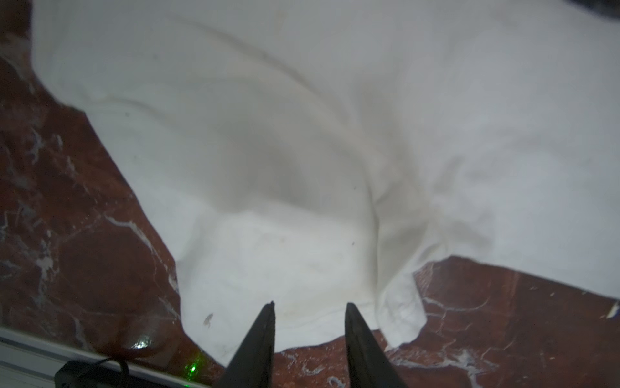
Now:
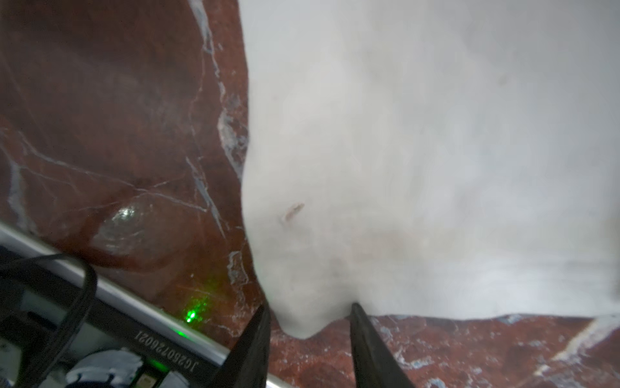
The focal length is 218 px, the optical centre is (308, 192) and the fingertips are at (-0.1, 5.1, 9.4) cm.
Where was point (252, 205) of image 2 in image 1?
[185, 318]
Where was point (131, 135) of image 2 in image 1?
[130, 293]
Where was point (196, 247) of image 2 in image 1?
[177, 337]
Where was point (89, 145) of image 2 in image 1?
[111, 302]
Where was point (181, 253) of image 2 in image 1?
[170, 342]
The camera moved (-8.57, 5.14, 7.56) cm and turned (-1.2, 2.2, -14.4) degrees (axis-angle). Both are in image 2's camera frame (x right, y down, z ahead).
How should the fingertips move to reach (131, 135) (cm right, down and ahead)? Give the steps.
Same point in image 1: (130, 293)
Lens distortion: small, but non-square pixels can throw off triangulation
Estimated depth ≈ 8.3 cm
Right of the camera = (x - centre x) · depth / focal length = (131 - 308) · 8.3 / 218 = -6.7 cm
Down from the camera = (y - centre y) · depth / focal length = (135 - 192) · 8.3 / 218 = -2.2 cm
Offset = (right, down, depth) - fingertips = (-6.7, -2.2, 8.3) - (-0.1, 5.1, 9.4) = (-6.6, -7.3, -1.1) cm
Between the fingers? no
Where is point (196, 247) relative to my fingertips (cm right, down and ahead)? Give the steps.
Same point in image 1: (177, 337)
Lens distortion: small
With the camera's turn undone = (177, 337) rotated by (1.2, -2.2, 14.4) degrees = (135, 296)
Parallax in x = 135 - 196 = -61 px
Pixels from centre = 135 - 308 = -173 px
Depth = (focal length · move right - pixels from centre · move ahead) / parallax = (218 · (-8.57) - (-173) · 7.56) / (-61) = (-1868.26 - (-1307.88)) / (-61) = -560.38 / (-61) = 9.2 cm
Right of the camera = (x - centre x) · depth / focal length = (196 - 308) · 9.2 / 218 = -4.7 cm
Down from the camera = (y - centre y) · depth / focal length = (247 - 192) · 9.2 / 218 = 2.3 cm
Offset = (right, down, depth) - fingertips = (-4.7, 2.3, 9.2) - (-0.1, 5.1, 9.4) = (-4.6, -2.8, -0.2) cm
Between the fingers? no
